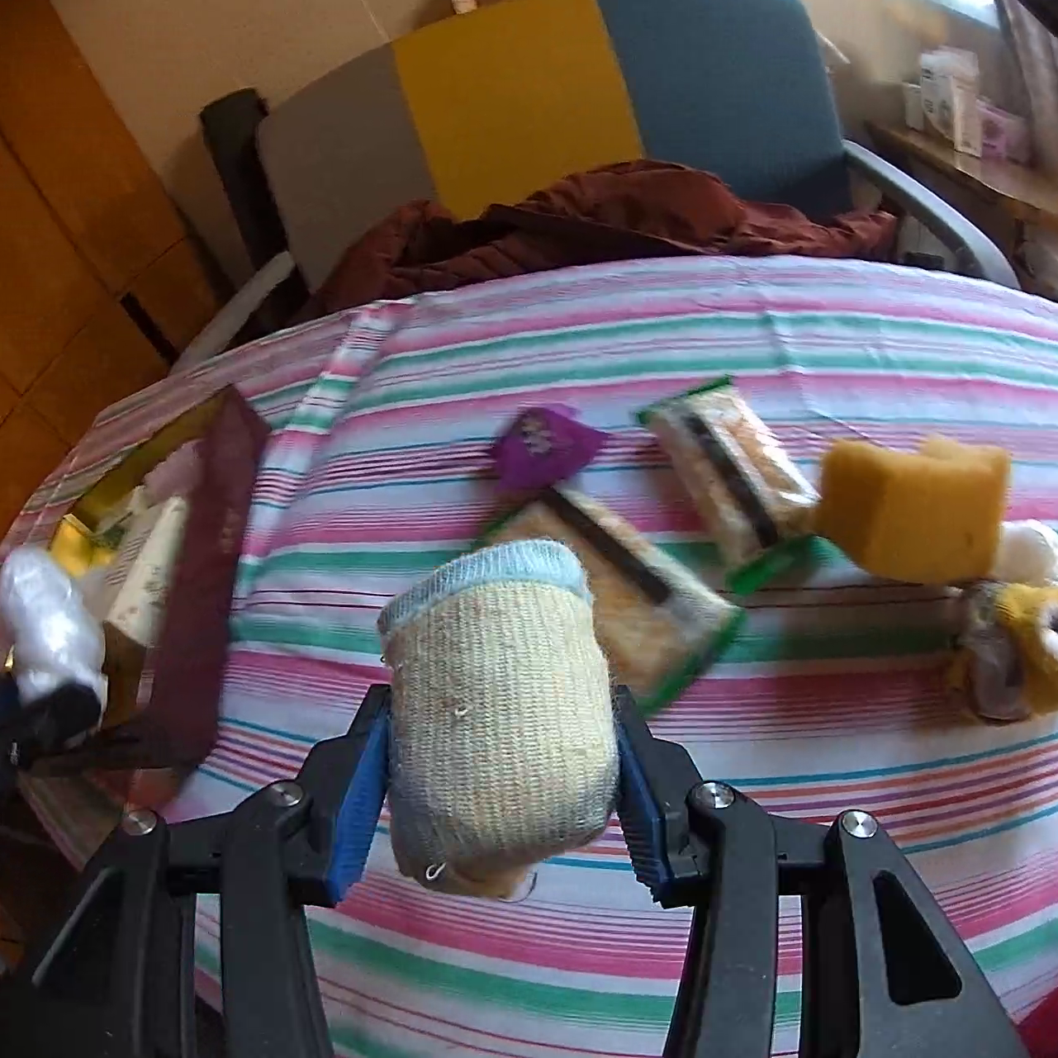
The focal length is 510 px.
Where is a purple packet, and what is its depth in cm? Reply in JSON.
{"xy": [545, 443], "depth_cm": 22.8}
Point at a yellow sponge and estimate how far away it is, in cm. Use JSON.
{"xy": [913, 514], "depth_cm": 12.4}
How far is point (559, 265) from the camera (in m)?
0.445
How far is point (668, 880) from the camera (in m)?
0.063
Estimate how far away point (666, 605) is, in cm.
17.9
